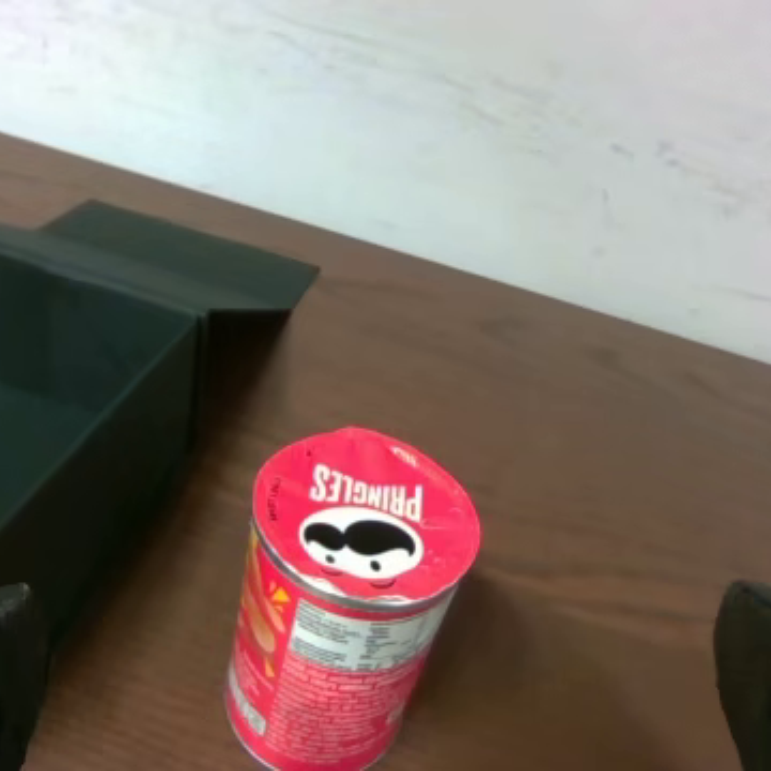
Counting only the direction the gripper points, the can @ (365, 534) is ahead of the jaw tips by 3.2in.
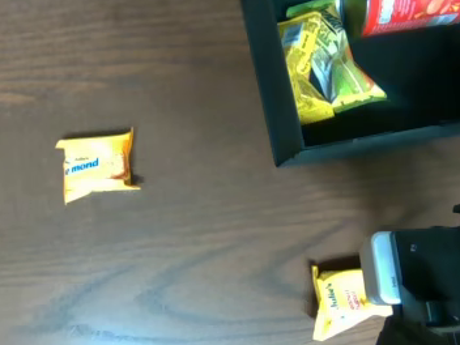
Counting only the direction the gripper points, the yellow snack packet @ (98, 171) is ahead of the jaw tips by 11.2in.
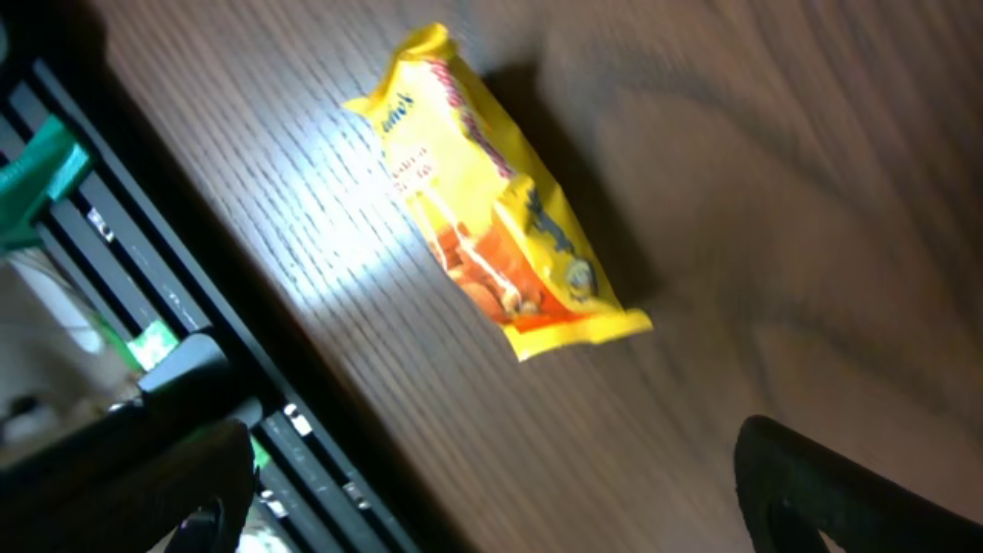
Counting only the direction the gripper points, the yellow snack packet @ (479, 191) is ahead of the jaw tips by 2.9in.
